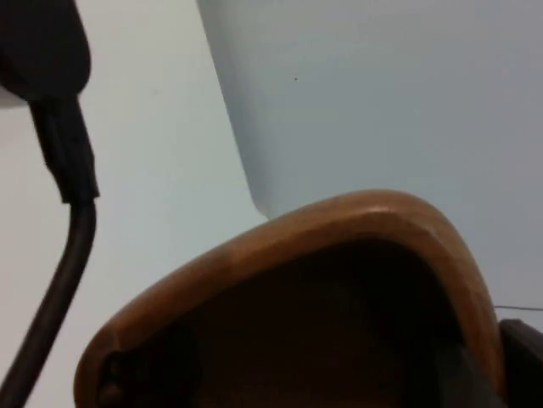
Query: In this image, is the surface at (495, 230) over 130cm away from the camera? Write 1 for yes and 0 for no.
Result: 0
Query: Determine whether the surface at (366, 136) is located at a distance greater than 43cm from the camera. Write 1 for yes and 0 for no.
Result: 1
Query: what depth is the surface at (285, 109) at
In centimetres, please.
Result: 58.5
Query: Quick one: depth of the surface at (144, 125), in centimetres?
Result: 46.8
